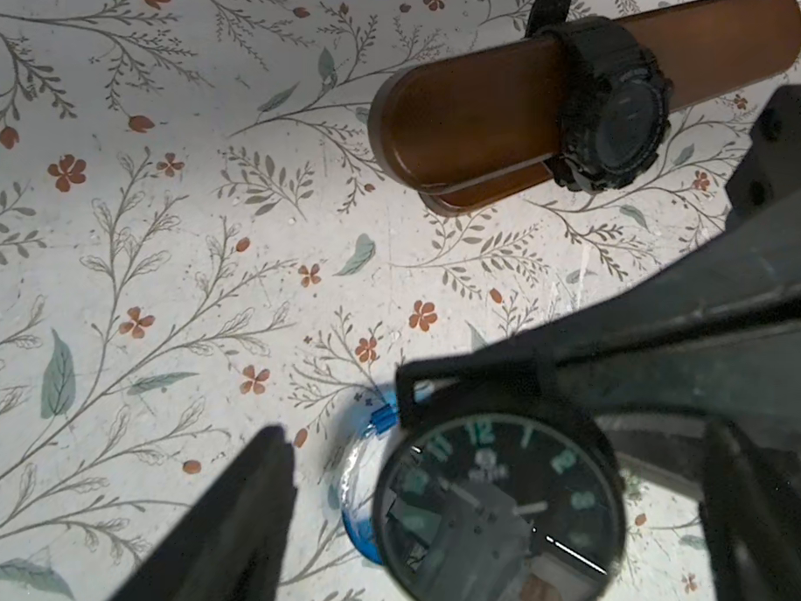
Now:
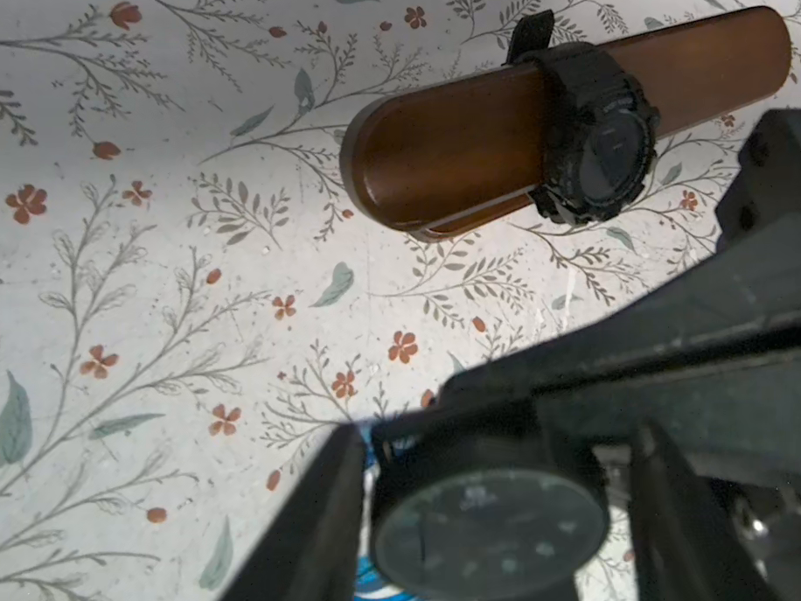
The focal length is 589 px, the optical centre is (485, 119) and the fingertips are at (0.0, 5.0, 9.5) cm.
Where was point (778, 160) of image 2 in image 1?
[791, 134]
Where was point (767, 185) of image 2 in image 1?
[780, 159]
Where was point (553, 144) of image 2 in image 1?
[570, 113]
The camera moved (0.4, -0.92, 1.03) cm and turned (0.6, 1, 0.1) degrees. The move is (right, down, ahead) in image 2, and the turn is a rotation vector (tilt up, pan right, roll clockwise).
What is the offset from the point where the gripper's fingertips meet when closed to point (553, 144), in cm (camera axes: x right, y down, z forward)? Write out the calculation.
In image 1: (570, 113)
Lens distortion: small
With the camera's turn undone = (570, 113) rotated by (-0.6, -1, -0.1) degrees = (560, 119)
Parallax in y = 119 - 144 = -25 px
Pixels from centre = 119 - 119 = 0 px
Depth = (focal length * move down - pixels from centre * move ahead) / parallax = (589 * (-0.92) - 0 * 1.03) / (-25) = (-541.88 - 0) / (-25) = -541.88 / (-25) = 21.7 cm
Right of the camera = (x - centre x) * depth / focal length = (553 - 485) * 21.7 / 589 = 2.5 cm
Down from the camera = (y - centre y) * depth / focal length = (144 - 119) * 21.7 / 589 = 0.9 cm
Offset = (right, down, depth) - fingertips = (2.5, 0.9, 21.7) - (0.0, 5.0, 9.5) = (2.5, -4.1, 12.2) cm
Is that point where the fingertips would close? no
